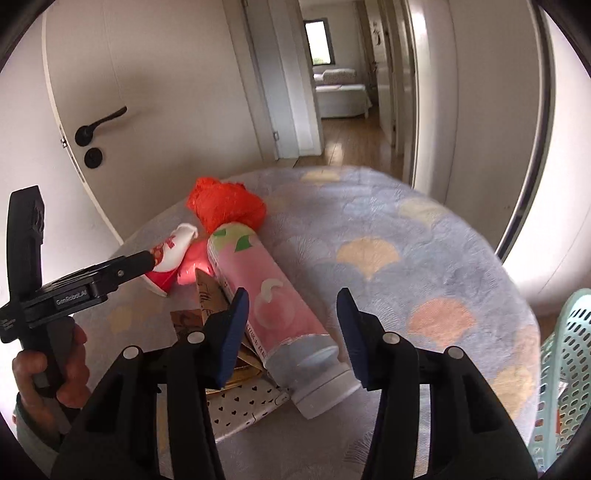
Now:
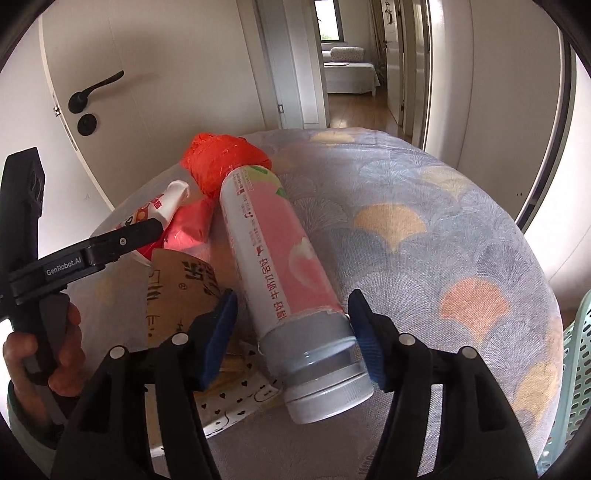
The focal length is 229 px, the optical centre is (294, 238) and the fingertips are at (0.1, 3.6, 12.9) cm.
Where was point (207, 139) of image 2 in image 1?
[210, 185]
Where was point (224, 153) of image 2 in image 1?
[225, 200]
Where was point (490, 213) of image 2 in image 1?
[461, 238]
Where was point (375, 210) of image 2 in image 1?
[355, 244]
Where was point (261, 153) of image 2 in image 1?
[257, 199]
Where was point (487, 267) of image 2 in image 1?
[454, 288]
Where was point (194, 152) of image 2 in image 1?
[199, 195]
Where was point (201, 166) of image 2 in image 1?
[206, 210]
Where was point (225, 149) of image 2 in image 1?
[226, 197]
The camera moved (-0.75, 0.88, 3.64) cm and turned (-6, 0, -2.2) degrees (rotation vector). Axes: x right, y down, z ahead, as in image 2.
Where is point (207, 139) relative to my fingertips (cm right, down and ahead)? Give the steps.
In image 1: (210, 185)
Lens distortion: too large to triangulate
Depth by eye ≈ 21.7 cm
Right of the camera ≈ -9.4 cm
Down from the camera ≈ -10.7 cm
Offset = (right, down, depth) − fingertips = (-9.4, -10.7, 21.7) − (0.1, 3.6, 12.9) = (-9.5, -14.3, 8.8) cm
Between the fingers? no
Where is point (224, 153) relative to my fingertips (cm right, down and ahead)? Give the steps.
In image 1: (225, 200)
Lens distortion: too large to triangulate
Depth by eye ≈ 17.8 cm
Right of the camera ≈ -6.0 cm
Down from the camera ≈ -7.2 cm
Offset = (right, down, depth) − fingertips = (-6.0, -7.2, 17.8) − (0.1, 3.6, 12.9) = (-6.1, -10.8, 4.9) cm
Between the fingers? no
